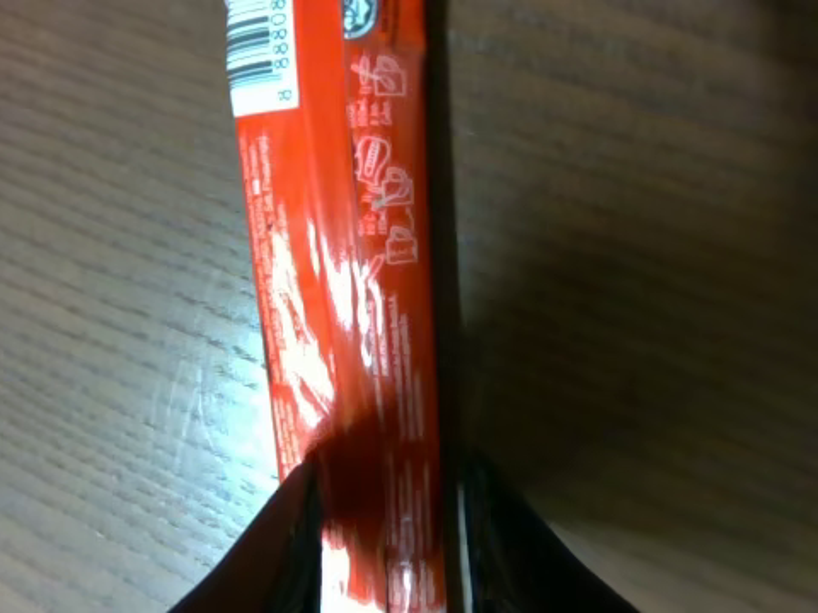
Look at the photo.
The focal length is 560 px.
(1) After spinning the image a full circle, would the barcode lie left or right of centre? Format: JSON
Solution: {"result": "left"}
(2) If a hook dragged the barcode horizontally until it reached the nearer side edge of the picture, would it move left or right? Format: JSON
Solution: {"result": "left"}
